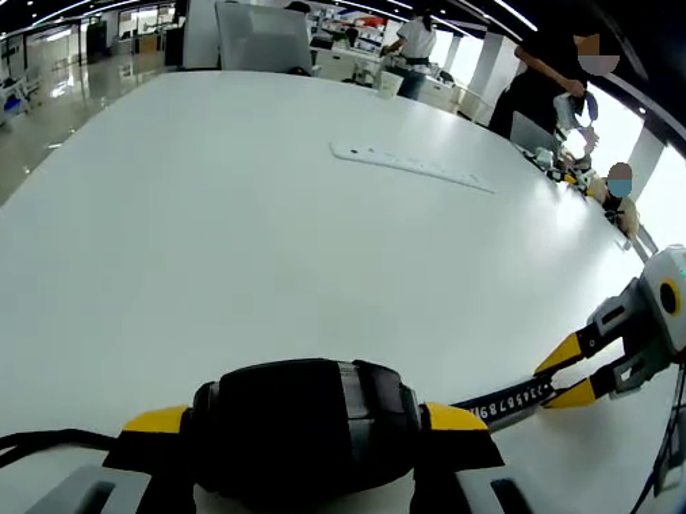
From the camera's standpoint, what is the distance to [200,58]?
303.6cm

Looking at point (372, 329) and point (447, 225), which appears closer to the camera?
point (372, 329)

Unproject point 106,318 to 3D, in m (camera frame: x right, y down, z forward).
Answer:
(-0.155, 0.038, 0.137)

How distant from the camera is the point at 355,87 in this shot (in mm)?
815

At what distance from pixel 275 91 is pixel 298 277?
0.566 m

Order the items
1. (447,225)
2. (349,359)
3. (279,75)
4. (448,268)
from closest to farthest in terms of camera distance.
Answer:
1. (349,359)
2. (448,268)
3. (447,225)
4. (279,75)

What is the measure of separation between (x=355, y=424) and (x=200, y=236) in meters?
0.196

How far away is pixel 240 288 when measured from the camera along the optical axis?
0.613 feet

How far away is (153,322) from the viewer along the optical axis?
0.148 meters

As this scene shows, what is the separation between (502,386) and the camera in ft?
0.611

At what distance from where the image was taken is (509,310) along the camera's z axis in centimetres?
25.0

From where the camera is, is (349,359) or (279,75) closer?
(349,359)

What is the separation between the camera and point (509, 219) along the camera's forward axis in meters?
0.403

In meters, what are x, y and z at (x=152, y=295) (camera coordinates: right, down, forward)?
(-0.129, 0.024, 0.161)

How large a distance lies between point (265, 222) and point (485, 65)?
6.097 m

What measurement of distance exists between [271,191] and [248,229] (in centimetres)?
6.4

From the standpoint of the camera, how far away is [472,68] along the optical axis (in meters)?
4.303

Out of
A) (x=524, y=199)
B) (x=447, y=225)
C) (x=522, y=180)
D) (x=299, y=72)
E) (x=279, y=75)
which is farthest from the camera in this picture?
(x=299, y=72)

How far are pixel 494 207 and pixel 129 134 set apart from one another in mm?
584

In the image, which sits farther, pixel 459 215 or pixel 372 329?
pixel 459 215

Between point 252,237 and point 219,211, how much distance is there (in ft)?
0.150

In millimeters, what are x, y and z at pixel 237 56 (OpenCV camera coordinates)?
(-341, -716, 767)

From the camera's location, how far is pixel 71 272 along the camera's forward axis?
5.80 inches
